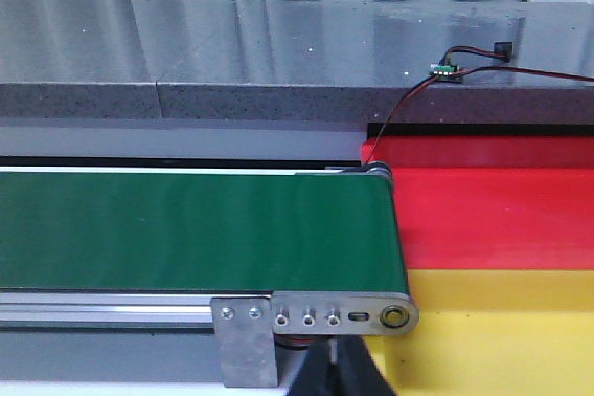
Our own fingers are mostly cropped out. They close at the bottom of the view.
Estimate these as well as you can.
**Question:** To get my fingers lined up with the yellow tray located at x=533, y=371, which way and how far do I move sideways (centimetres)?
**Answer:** 12.2 cm to the right.

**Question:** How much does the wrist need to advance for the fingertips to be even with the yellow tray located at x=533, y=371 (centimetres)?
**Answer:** Roughly 17.8 cm.

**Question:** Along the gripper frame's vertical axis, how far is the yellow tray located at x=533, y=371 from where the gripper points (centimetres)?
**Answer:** 12.1 cm down.

